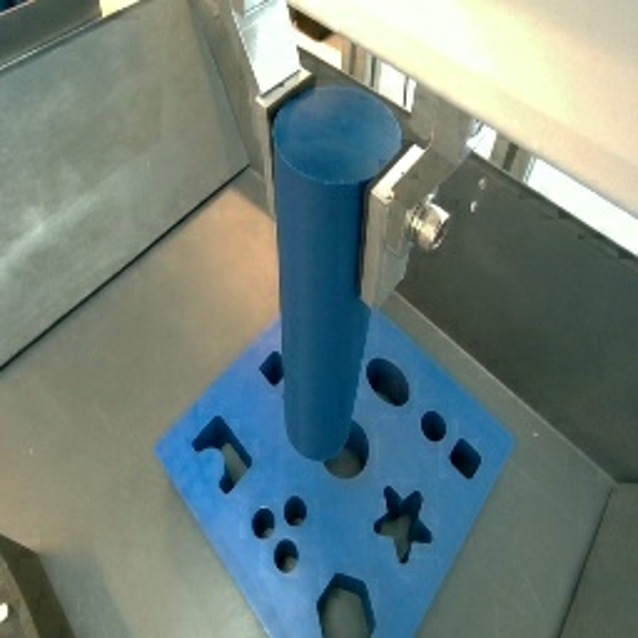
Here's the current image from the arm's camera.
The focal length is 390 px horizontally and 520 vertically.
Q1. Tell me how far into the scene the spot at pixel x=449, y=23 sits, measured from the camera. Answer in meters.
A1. 0.075

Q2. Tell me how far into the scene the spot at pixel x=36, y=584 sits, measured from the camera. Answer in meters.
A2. 0.315

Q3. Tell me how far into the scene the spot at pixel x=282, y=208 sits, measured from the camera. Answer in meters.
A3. 0.126

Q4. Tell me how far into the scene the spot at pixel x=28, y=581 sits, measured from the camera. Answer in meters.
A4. 0.305

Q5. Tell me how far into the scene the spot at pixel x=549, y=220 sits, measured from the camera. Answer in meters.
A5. 0.335

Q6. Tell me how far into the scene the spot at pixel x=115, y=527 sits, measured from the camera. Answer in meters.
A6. 0.361

